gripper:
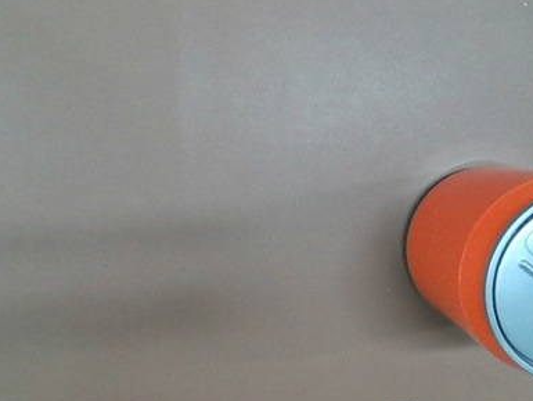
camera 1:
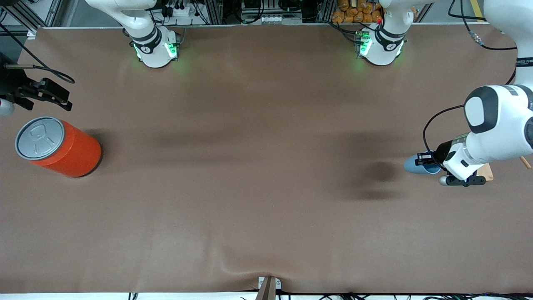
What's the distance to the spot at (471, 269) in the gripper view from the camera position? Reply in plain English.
About 465 mm from the camera.
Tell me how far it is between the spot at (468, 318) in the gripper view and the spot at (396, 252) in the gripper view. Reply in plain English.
Somewhere around 165 mm.
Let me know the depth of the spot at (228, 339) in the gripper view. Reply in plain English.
643 mm from the camera.
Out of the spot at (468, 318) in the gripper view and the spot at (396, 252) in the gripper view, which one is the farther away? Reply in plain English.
The spot at (396, 252) in the gripper view is farther.
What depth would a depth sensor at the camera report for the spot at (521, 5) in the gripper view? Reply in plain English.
606 mm.
